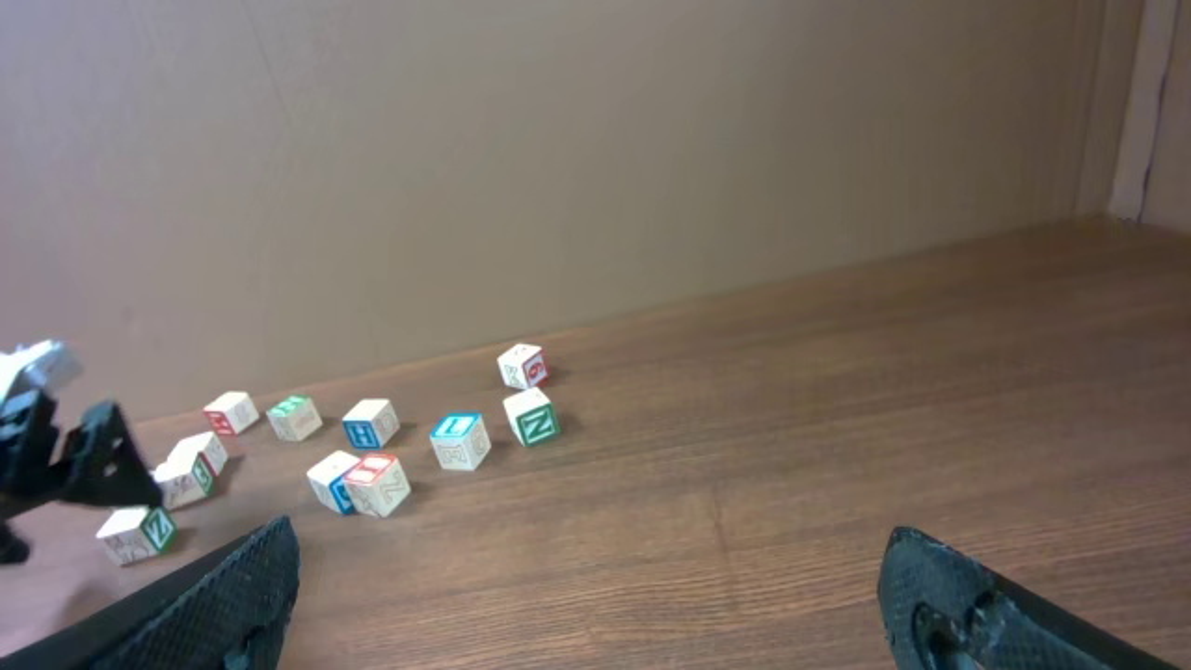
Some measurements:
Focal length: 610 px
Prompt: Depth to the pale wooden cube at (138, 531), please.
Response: ~43.0cm

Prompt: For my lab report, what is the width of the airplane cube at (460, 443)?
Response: ~3.8cm

